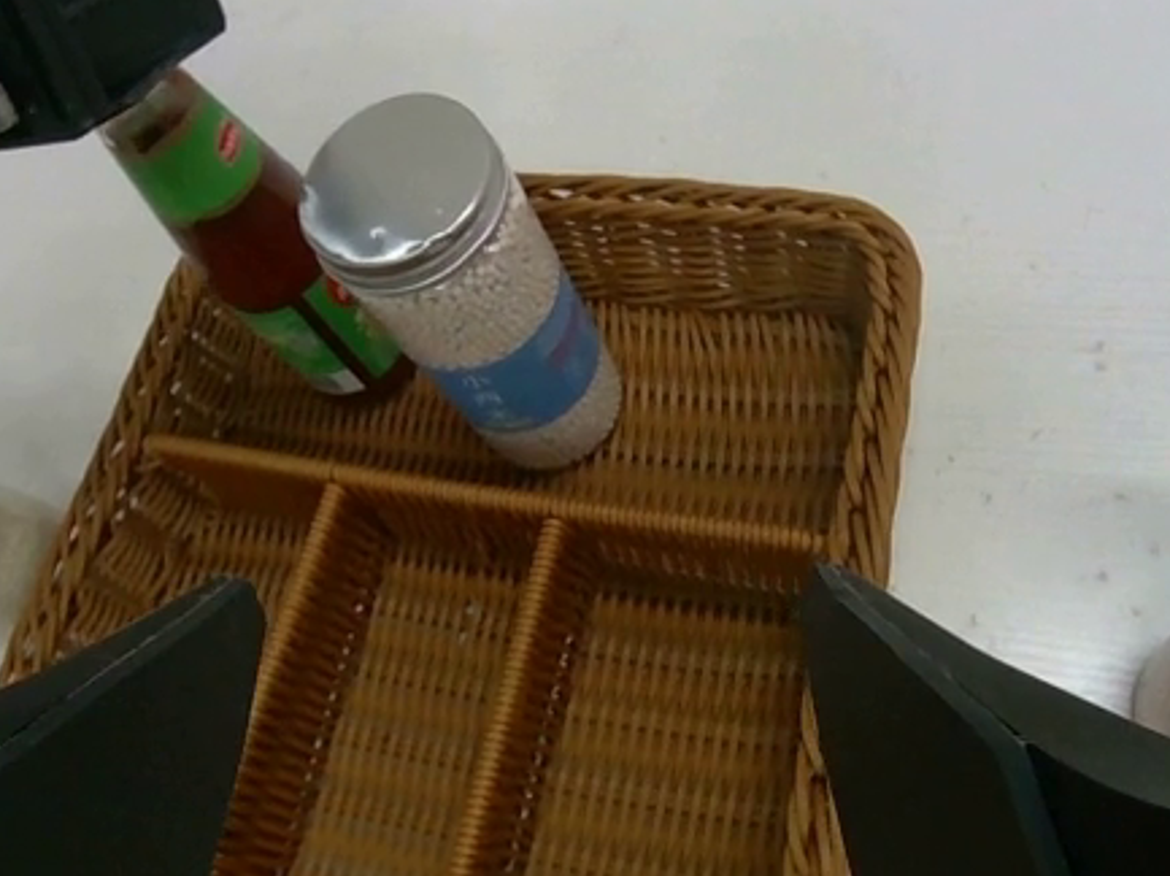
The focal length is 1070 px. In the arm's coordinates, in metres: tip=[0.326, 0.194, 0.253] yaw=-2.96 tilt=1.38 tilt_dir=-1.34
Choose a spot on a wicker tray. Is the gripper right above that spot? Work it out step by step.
Wicker tray: at (533, 847)
Where the gripper would land: (745, 838)
Offset right in the picture ≈ -0.070 m
Offset up in the picture ≈ 0.001 m
Picture right, in the arm's axes = (cos(yaw), sin(yaw)) = (cos(-2.96), sin(-2.96)) = (-0.984, -0.181)
Picture up, in the arm's axes = (-sin(yaw), cos(yaw)) = (0.181, -0.984)
Move = offset right × picture right + offset up × picture up = -0.070 × (-0.984, -0.181) + 0.001 × (0.181, -0.984) = (0.069, 0.012) m
Goal = tip + move = (0.326, 0.194) + (0.069, 0.012) = (0.395, 0.206) m
Distance to move = √(0.069² + 0.012²) = 0.070 m
Lined up (within 0.02 m)? 0.070 ≥ 0.02, so no
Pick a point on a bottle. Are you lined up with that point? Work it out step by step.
Bottle: at (220, 190)
Where the gripper would land: (745, 838)
Offset right in the picture ≈ -0.129 m
Offset up in the picture ≈ 0.179 m
Picture right, in the arm's axes = (cos(yaw), sin(yaw)) = (cos(-2.96), sin(-2.96)) = (-0.984, -0.181)
Picture up, in the arm's axes = (-sin(yaw), cos(yaw)) = (0.181, -0.984)
Move = offset right × picture right + offset up × picture up = -0.129 × (-0.984, -0.181) + 0.179 × (0.181, -0.984) = (0.159, -0.153) m
Goal = tip + move = (0.326, 0.194) + (0.159, -0.153) = (0.485, 0.041) m
Distance to move = √(0.159² + (-0.153)²) = 0.221 m
Lined up (within 0.02 m)? 0.221 ≥ 0.02, so no
